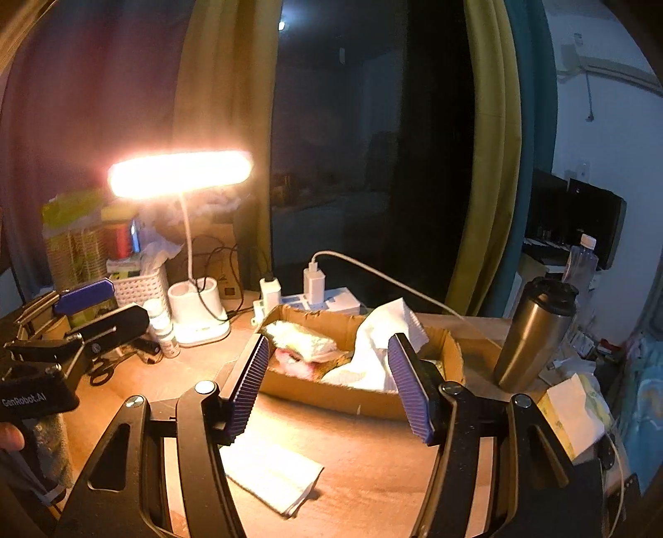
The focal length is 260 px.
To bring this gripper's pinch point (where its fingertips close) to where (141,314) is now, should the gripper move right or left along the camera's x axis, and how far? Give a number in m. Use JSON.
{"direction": "left", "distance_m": 0.104}

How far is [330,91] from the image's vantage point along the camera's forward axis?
659 mm

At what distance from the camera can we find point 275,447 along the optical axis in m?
0.235

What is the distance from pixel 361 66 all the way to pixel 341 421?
0.948m

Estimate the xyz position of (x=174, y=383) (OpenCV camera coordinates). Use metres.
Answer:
(-0.223, 0.162, 0.296)

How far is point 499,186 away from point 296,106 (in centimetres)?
70.5

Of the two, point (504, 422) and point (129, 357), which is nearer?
point (504, 422)

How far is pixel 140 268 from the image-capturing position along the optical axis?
0.344 meters

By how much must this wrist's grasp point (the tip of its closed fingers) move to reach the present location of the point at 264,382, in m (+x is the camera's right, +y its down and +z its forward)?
(-0.079, 0.101, 0.157)

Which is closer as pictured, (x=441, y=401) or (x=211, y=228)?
(x=441, y=401)

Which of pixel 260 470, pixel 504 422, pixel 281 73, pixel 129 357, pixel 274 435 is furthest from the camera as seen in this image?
pixel 281 73

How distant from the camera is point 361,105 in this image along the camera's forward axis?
69.9cm

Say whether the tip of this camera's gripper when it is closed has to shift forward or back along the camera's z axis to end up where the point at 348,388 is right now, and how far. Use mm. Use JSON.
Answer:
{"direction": "forward", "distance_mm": 116}

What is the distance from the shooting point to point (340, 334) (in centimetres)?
37.5

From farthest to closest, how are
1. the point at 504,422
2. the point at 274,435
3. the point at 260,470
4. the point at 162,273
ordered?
the point at 162,273, the point at 274,435, the point at 260,470, the point at 504,422

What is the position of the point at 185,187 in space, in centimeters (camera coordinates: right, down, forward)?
(-15.3, -9.0, 23.3)

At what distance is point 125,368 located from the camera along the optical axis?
0.293 m

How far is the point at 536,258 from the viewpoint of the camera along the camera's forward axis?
826 millimetres

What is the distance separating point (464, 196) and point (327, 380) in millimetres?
848

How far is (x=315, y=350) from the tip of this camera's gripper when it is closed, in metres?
0.189

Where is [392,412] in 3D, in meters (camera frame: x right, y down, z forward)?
(0.075, 0.165, 0.259)

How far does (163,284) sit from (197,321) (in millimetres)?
94

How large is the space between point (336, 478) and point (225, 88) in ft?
2.373

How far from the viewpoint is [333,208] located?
81.5 cm

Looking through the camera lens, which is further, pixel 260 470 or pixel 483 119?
pixel 483 119

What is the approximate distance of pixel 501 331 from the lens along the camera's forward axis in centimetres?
41.9

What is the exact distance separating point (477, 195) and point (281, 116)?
2.200 ft
